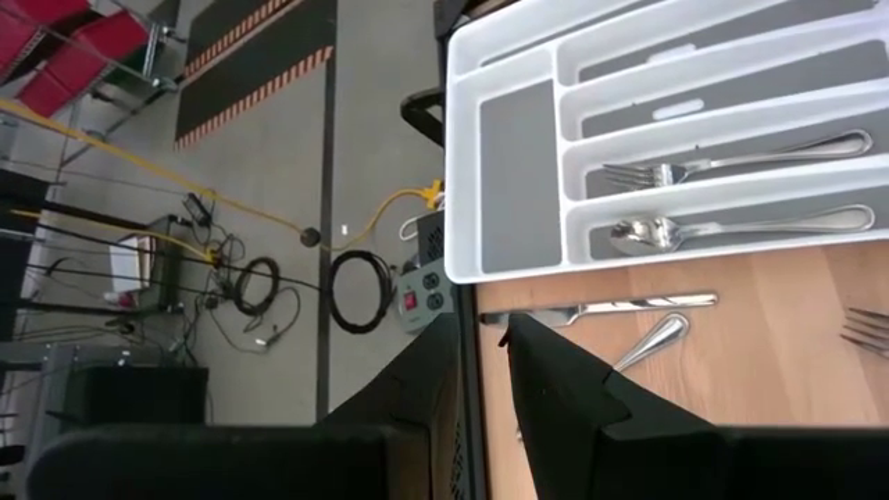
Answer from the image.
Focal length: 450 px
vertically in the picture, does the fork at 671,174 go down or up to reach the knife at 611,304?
down
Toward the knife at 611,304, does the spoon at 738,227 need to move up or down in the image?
down
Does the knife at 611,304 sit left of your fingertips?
no
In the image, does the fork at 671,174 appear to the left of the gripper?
no
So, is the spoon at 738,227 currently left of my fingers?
no
